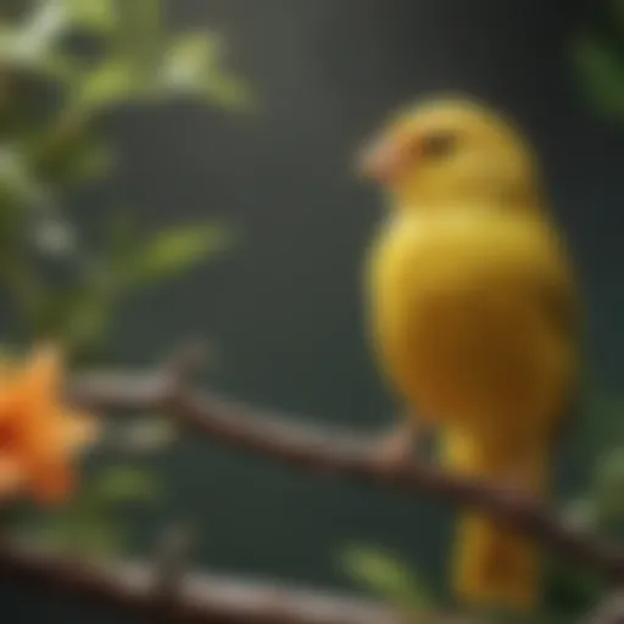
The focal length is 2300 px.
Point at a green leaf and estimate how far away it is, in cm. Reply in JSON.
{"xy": [174, 252], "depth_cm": 58.1}
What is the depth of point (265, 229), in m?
0.613
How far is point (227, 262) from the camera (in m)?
0.618
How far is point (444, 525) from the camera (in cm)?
60.9
